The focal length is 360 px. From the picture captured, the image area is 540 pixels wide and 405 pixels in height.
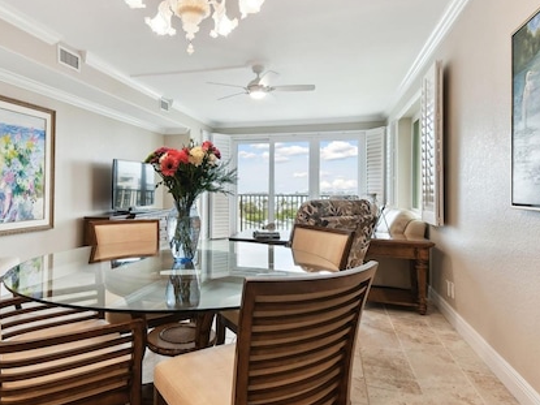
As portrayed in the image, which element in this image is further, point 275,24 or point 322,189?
point 322,189

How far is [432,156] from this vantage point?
3332 mm

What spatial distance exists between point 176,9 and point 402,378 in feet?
8.02

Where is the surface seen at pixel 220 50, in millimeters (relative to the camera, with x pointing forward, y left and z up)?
(3473, 498, 1500)

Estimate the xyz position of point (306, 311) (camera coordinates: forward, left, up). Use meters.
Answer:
(0.91, -0.08, -0.26)

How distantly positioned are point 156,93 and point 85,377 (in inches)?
173

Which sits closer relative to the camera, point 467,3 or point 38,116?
point 467,3

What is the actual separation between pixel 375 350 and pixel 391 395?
0.55 meters

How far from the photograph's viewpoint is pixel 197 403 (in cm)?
108

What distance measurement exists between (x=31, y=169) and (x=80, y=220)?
105 cm

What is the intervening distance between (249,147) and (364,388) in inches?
241

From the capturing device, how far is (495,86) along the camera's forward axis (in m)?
2.27

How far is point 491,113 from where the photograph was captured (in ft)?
7.63

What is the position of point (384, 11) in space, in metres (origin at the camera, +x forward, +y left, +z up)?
(2.87, -0.86, 1.48)

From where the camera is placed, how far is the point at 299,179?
750 centimetres

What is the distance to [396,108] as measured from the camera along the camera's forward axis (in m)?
5.71

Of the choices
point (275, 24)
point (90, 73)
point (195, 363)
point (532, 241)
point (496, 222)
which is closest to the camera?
point (195, 363)

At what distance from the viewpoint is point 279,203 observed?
7.79m

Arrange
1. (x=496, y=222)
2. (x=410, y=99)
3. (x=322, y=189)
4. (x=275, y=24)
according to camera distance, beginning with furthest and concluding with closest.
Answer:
1. (x=322, y=189)
2. (x=410, y=99)
3. (x=275, y=24)
4. (x=496, y=222)

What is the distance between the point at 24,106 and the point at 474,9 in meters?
4.00

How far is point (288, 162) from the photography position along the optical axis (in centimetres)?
754

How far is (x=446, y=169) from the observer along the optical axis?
3.18 m

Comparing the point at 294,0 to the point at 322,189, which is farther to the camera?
the point at 322,189
